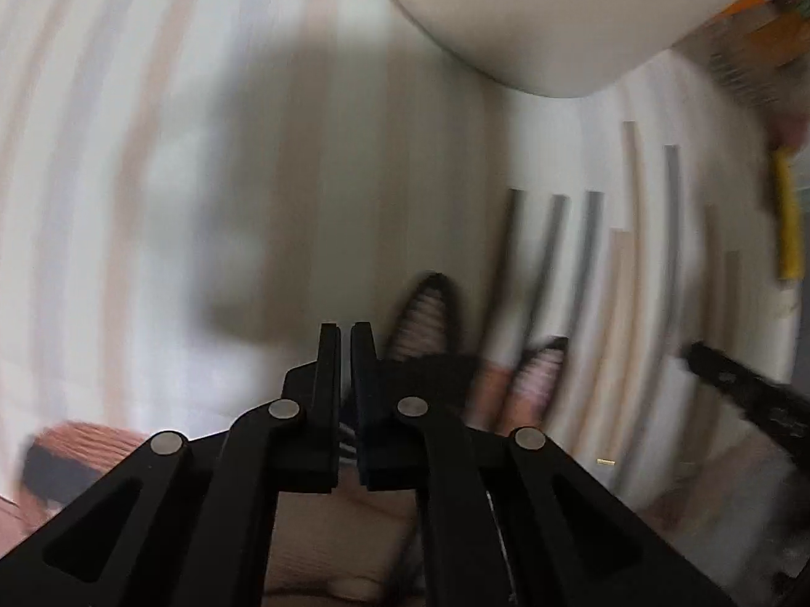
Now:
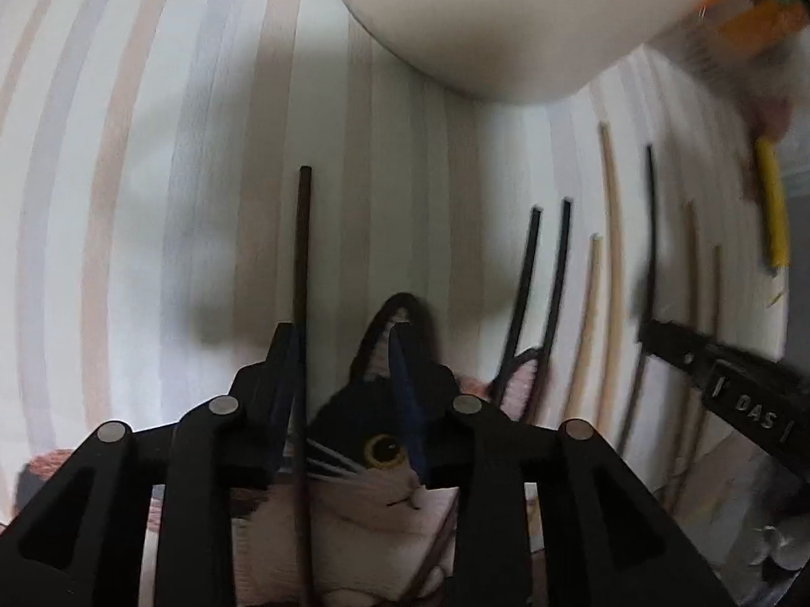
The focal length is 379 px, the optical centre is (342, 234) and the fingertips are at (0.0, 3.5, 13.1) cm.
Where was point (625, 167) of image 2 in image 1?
[649, 165]
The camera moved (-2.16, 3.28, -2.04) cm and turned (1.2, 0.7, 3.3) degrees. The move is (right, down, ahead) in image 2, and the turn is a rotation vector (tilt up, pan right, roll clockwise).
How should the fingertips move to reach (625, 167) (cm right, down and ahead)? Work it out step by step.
In image 1: (649, 165)
Lens distortion: too large to triangulate
Depth by eye ~ 17.8 cm
Right of the camera ~ 17.0 cm
Down from the camera ~ -4.1 cm
Offset = (right, down, depth) - fingertips = (17.0, -4.1, 17.8) - (0.0, 3.5, 13.1) = (17.0, -7.6, 4.7) cm
Between the fingers? no
